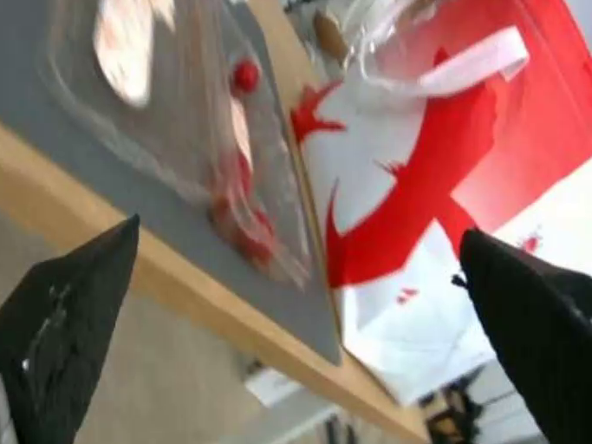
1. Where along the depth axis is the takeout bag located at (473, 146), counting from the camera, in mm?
380mm
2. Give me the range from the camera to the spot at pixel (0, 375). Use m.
0.070m
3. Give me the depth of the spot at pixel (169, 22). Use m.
0.306m
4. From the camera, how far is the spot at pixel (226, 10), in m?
0.445m
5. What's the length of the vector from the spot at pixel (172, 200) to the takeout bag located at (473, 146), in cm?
26.9cm
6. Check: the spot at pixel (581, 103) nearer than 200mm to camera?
No
